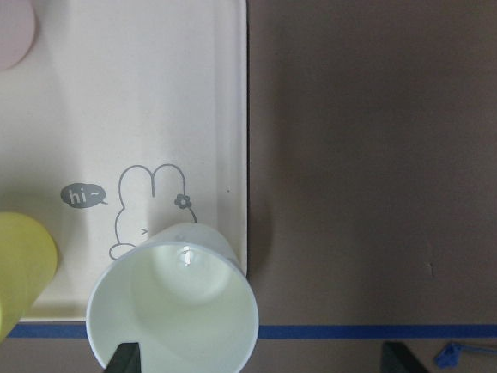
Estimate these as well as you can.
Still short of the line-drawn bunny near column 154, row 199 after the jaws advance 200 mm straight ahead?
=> no
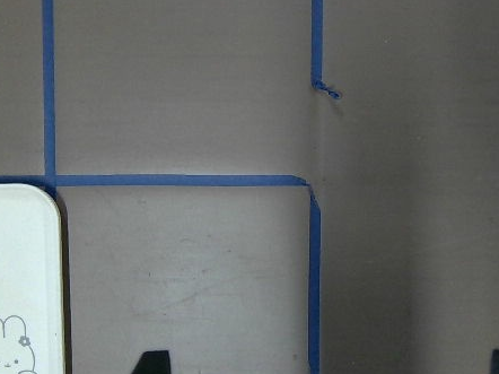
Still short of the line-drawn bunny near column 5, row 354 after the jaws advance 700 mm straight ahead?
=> no
